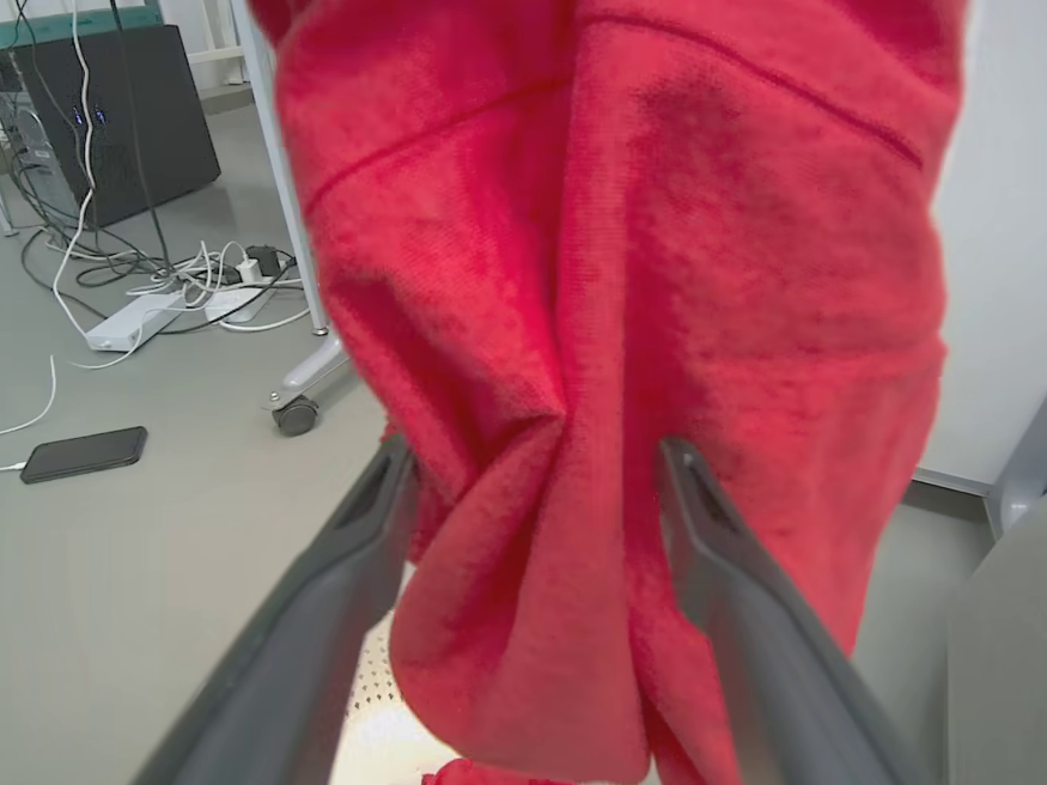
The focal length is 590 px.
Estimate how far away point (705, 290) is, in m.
0.098
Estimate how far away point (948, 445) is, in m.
0.672
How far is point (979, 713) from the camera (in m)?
0.384
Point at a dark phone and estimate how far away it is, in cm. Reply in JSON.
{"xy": [81, 451], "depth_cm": 85.5}
